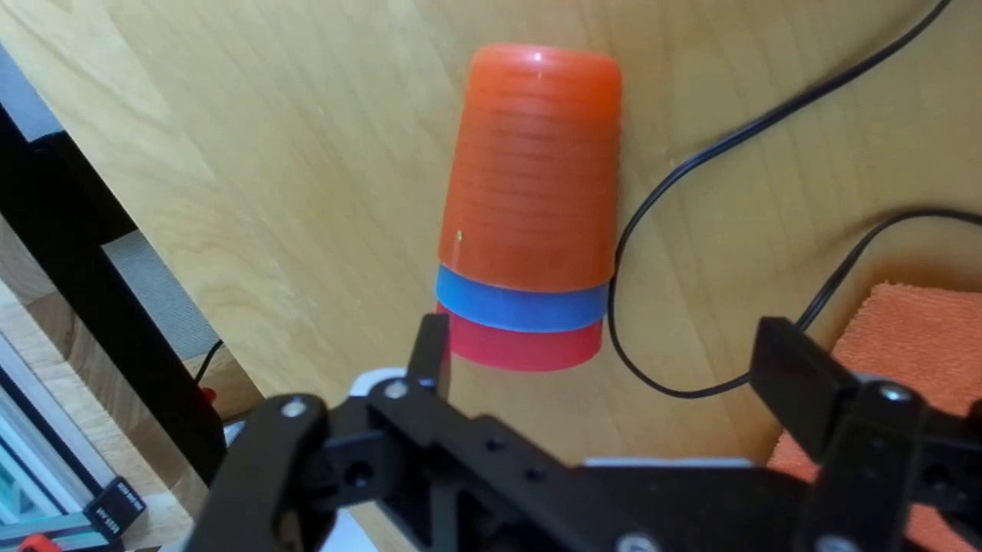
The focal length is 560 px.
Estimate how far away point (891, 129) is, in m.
0.232
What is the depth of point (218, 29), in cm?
26.0
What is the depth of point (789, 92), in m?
0.232
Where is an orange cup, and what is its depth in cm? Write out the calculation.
Position in the image: (530, 211)
Endpoints: (521, 289), (555, 48)
Size in the image = √((555 − 521)² + (289 − 48)²) = 243 px
Actual size ≈ 8.5 cm
Distance = focal length × actual size ÷ size in the image = 560 × 8.5 ÷ 243 = 19.6 cm
